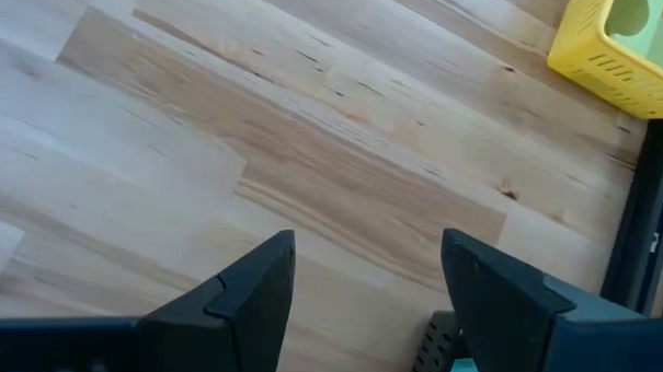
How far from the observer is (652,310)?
249 mm

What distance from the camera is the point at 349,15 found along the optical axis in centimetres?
23.5

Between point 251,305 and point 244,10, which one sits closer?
point 251,305

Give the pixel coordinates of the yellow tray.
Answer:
[616,35]

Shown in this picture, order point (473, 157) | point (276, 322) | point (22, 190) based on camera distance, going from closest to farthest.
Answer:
point (276, 322)
point (22, 190)
point (473, 157)

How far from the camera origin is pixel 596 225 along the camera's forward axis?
9.85 inches

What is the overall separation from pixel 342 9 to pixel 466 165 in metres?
0.134

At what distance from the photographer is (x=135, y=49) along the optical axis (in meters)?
0.209

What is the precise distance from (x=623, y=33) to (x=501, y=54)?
0.082m

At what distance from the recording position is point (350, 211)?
0.735ft

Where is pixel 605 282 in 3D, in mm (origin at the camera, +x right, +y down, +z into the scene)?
(195, 69, 246)

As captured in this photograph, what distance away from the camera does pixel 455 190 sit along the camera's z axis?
0.772 feet

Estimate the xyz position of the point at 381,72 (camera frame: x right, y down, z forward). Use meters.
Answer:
(0.034, -0.076, 0.235)

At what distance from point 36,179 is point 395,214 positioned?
20.6 centimetres

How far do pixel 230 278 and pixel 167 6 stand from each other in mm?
206

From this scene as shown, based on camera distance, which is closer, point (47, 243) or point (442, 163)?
point (47, 243)

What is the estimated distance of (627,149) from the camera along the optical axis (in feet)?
0.856

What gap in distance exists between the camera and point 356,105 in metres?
0.230
